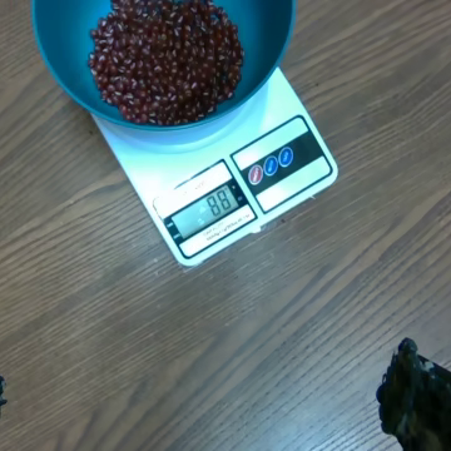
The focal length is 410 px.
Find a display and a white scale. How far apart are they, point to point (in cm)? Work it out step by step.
Display: pixel (218, 204), depth ≈ 33.2 cm
White scale: pixel (221, 174), depth ≈ 33.1 cm
Difference across the image ≈ 2.4 cm
Depth difference = 33.2 − 33.1 = 0.1 cm
Total distance = √(difference across the image² + depth difference²) = √(2.4² + 0.1²) = 2.4 cm
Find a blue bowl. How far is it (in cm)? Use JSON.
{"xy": [65, 19], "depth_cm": 28.9}
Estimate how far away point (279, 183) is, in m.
0.33
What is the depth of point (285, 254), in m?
0.34
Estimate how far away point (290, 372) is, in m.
0.34
